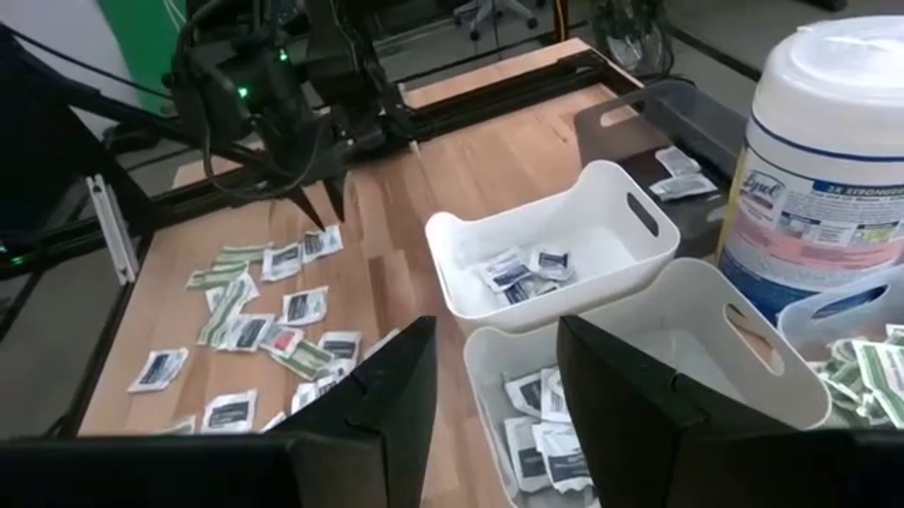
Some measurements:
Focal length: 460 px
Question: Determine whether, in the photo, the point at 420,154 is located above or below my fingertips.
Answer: In the photo, the point at 420,154 is above the fingertips.

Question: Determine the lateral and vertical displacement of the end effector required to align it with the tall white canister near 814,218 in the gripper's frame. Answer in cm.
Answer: Shift 20 centimetres right and 2 centimetres down.

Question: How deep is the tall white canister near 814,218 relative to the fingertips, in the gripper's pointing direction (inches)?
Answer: Around 7 inches to go.

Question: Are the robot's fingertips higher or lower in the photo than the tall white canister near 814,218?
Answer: In the photo, the robot's fingertips appear lower than the tall white canister near 814,218.

